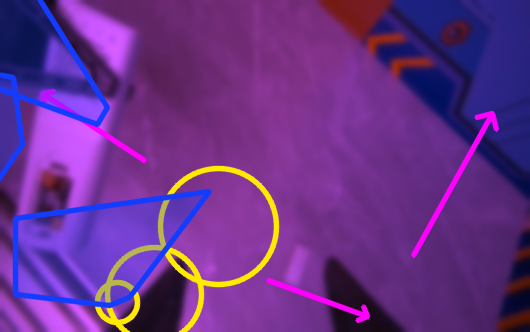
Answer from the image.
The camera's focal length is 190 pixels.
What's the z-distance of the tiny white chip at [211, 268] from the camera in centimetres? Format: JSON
{"value_cm": 29}
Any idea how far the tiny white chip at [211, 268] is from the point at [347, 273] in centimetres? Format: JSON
{"value_cm": 26}
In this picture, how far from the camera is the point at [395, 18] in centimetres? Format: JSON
{"value_cm": 42}
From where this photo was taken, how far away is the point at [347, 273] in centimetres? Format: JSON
{"value_cm": 8}
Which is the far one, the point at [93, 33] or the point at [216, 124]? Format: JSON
{"value": "point at [216, 124]"}
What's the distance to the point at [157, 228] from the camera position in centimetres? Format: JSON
{"value_cm": 29}
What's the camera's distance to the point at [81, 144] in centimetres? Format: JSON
{"value_cm": 14}
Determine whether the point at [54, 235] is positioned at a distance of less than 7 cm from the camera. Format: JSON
{"value": false}
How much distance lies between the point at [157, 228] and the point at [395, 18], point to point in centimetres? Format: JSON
{"value_cm": 63}
